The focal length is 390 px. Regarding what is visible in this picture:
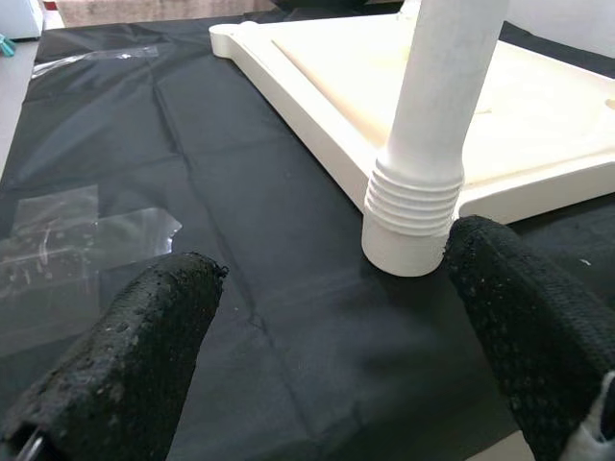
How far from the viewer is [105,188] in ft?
1.009

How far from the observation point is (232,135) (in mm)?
379

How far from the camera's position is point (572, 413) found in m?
0.060

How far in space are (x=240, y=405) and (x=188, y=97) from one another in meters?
0.376

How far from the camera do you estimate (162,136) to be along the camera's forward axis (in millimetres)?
375

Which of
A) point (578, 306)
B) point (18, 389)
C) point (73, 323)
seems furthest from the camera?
point (73, 323)

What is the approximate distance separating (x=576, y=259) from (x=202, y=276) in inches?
10.05

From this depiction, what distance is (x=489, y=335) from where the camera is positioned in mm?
81

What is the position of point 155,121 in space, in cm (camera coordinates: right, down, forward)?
(-16.2, -11.2, 40.0)

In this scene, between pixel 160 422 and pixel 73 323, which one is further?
pixel 73 323

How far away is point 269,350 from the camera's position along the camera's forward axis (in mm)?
200

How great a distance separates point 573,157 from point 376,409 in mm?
250

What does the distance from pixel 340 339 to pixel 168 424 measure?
142 millimetres

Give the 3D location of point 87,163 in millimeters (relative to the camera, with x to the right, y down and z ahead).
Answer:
(-195, -58, 336)

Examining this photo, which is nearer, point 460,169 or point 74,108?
point 460,169

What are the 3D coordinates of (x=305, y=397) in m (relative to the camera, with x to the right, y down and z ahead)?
(-0.003, 0.078, 0.181)

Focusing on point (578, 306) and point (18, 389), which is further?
point (18, 389)

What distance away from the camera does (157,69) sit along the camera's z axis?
20.45 inches

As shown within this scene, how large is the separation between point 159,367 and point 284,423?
12.1 centimetres

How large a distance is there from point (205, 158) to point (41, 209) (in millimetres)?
130

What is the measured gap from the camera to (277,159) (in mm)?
345

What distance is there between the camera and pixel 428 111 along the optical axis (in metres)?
0.177

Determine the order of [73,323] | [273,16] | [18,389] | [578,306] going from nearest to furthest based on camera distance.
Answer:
[578,306] < [18,389] < [73,323] < [273,16]
